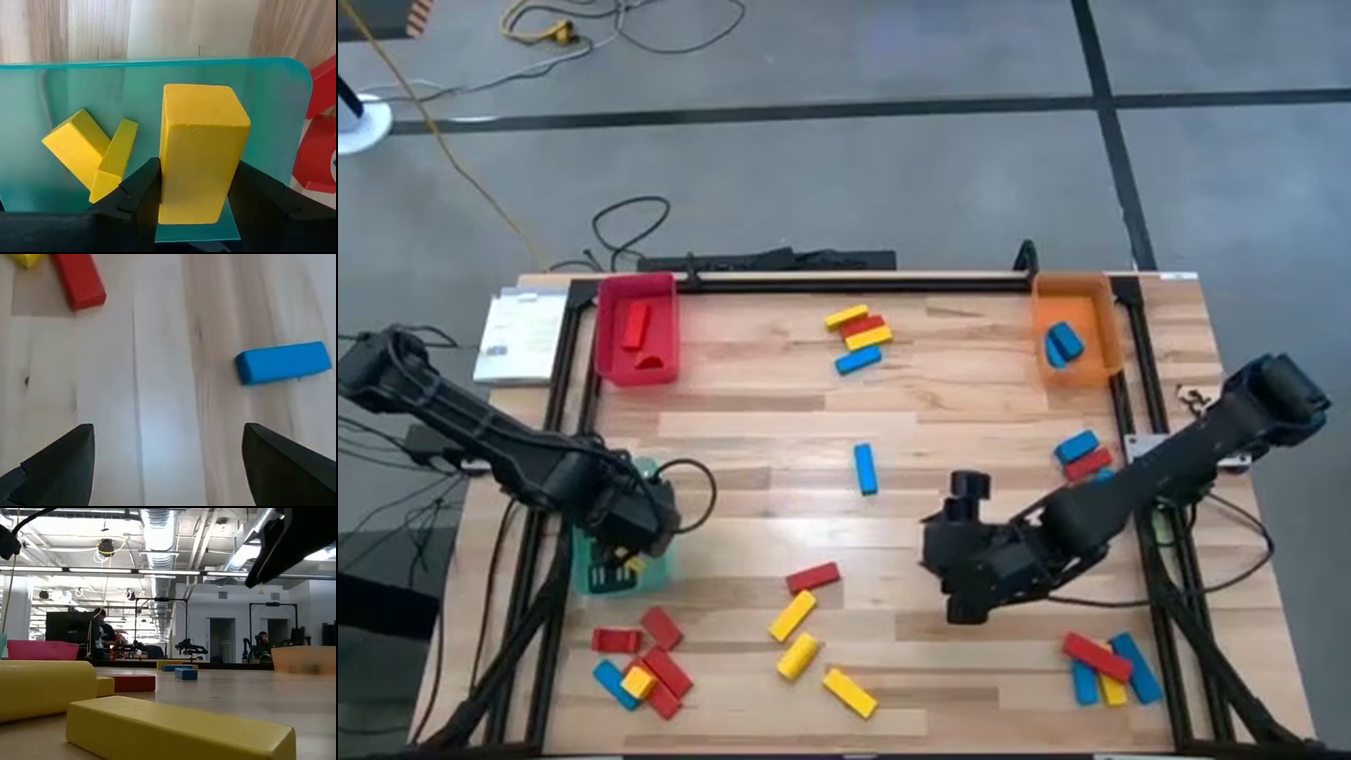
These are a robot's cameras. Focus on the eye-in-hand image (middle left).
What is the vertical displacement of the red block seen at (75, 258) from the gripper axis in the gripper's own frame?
0.055 m up
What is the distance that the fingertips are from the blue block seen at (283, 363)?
0.183 m
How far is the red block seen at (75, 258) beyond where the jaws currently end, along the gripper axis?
0.164 m
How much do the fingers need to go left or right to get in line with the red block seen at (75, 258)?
0.055 m to the left
